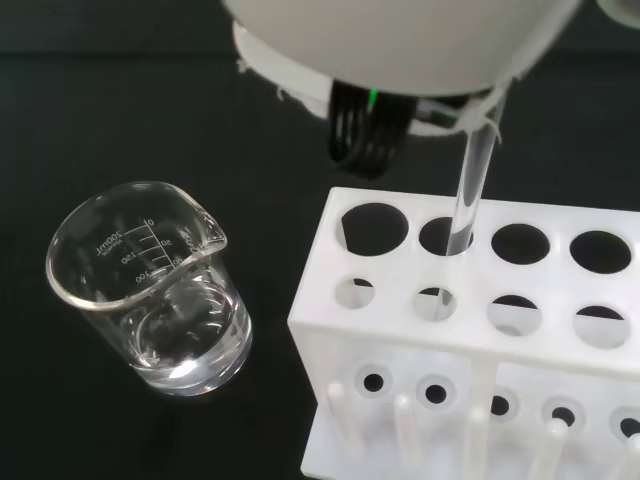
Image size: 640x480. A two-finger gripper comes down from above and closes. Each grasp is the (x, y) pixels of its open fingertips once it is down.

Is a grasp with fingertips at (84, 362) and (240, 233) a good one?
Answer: Yes

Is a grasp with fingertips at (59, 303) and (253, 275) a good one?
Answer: Yes

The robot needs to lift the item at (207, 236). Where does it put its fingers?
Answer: [[60, 333], [234, 225]]

